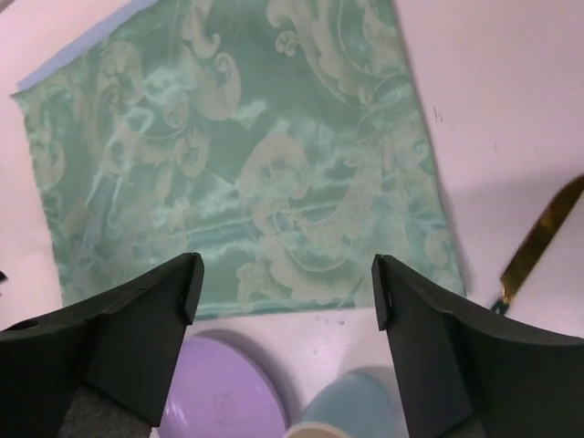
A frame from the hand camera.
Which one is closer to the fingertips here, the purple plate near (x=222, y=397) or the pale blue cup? the pale blue cup
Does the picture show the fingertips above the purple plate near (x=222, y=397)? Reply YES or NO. YES
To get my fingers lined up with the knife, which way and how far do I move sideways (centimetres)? right 19.2 cm
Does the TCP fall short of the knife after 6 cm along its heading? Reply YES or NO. YES
